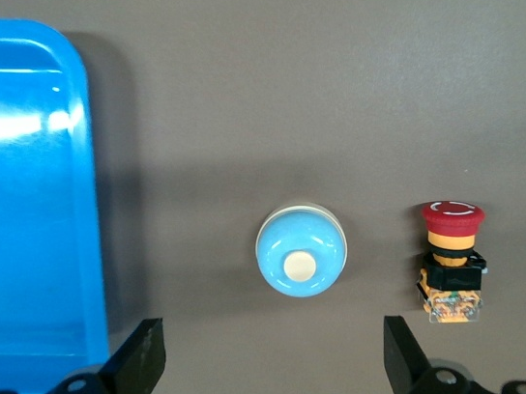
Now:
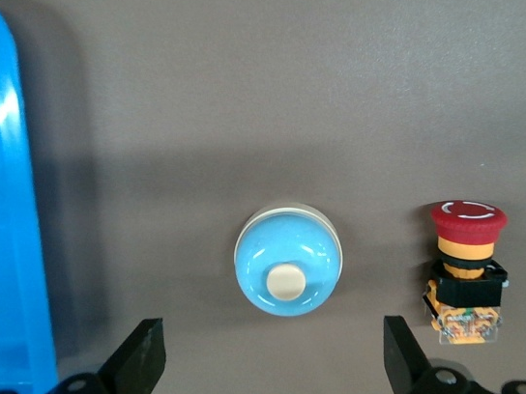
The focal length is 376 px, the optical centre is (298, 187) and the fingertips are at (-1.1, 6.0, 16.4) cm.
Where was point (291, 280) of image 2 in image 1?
[304, 264]
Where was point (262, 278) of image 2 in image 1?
[280, 263]
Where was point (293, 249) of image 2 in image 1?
[306, 240]
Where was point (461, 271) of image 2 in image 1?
[447, 260]
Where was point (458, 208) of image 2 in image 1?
[444, 206]
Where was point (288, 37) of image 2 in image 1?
[302, 64]
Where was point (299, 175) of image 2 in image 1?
[310, 179]
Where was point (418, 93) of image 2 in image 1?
[410, 110]
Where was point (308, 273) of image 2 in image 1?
[318, 259]
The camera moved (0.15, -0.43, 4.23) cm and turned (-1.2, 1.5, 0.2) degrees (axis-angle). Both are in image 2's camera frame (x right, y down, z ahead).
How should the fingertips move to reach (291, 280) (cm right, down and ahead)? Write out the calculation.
In image 1: (304, 264)
Lens distortion: small
Without the rotation = (304, 264) rotated by (1.2, -1.5, -0.2) degrees = (294, 256)
Shift in y = 256 − 280 = -24 px
Pixels from centre = 256 − 187 = 69 px
Depth = (focal length × move down − pixels from centre × move ahead) ÷ shift = (376 × (-0.43) − 69 × 4.23) ÷ (-24) = (-161.68 − 291.87) ÷ (-24) = -453.55 ÷ (-24) = 18.9 cm
Right of the camera = (x − centre x) × depth ÷ focal length = (291 − 298) × 18.9 ÷ 376 = -0.4 cm
Down from the camera = (y − centre y) × depth ÷ focal length = (280 − 187) × 18.9 ÷ 376 = 4.7 cm
From the fingertips = (right, down, depth) − fingertips = (-0.4, 4.7, 18.9) − (-1.1, 6.0, 16.4) = (0.7, -1.3, 2.5) cm
Between the fingers? no
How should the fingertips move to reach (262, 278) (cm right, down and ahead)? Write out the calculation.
In image 1: (280, 263)
Lens distortion: small
Without the rotation = (280, 263) rotated by (1.2, -1.5, -0.2) degrees = (270, 255)
Shift in y = 255 − 278 = -23 px
Pixels from centre = 255 − 187 = 68 px
Depth = (focal length × move down − pixels from centre × move ahead) ÷ shift = (376 × (-0.43) − 68 × 4.23) ÷ (-23) = (-161.68 − 287.64) ÷ (-23) = -449.32 ÷ (-23) = 19.5 cm
Right of the camera = (x − centre x) × depth ÷ focal length = (262 − 298) × 19.5 ÷ 376 = -1.9 cm
Down from the camera = (y − centre y) × depth ÷ focal length = (278 − 187) × 19.5 ÷ 376 = 4.7 cm
From the fingertips = (right, down, depth) − fingertips = (-1.9, 4.7, 19.5) − (-1.1, 6.0, 16.4) = (-0.8, -1.3, 3.1) cm
Between the fingers? no
